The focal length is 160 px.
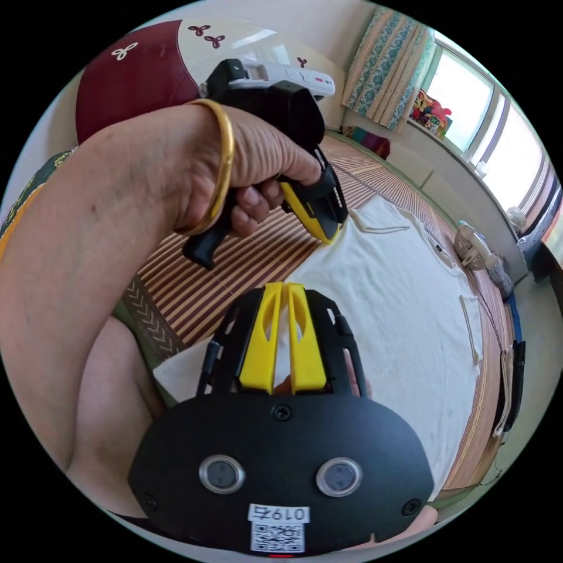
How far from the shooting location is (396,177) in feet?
3.792

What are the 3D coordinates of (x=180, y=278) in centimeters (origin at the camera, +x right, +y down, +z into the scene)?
(-18.3, -1.0, 26.2)

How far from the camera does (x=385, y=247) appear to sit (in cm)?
40.9

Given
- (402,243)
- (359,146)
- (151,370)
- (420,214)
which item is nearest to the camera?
(151,370)

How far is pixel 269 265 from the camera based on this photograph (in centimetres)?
31.2

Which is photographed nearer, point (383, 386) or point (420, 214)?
point (383, 386)

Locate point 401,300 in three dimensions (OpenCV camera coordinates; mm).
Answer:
(290, 39, 339)

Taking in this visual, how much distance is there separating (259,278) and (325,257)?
14.2 cm

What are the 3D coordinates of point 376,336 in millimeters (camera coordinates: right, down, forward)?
(185, 102, 285)

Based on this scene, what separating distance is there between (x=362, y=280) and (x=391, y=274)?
0.110m

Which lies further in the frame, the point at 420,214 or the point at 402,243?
the point at 420,214

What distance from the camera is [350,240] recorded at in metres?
0.379

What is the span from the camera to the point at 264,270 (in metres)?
0.304

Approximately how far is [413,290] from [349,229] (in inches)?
9.60

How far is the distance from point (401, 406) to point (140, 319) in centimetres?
52.1

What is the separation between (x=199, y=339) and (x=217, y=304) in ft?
0.210

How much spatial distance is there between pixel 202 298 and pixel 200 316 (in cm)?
3.3

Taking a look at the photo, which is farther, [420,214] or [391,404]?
[420,214]

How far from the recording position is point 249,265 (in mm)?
303

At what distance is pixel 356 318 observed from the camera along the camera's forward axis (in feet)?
0.954

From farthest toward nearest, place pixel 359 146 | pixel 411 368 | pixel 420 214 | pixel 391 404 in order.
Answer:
1. pixel 359 146
2. pixel 420 214
3. pixel 411 368
4. pixel 391 404

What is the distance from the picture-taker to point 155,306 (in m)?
0.230

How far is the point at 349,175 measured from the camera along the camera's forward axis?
2.387 ft
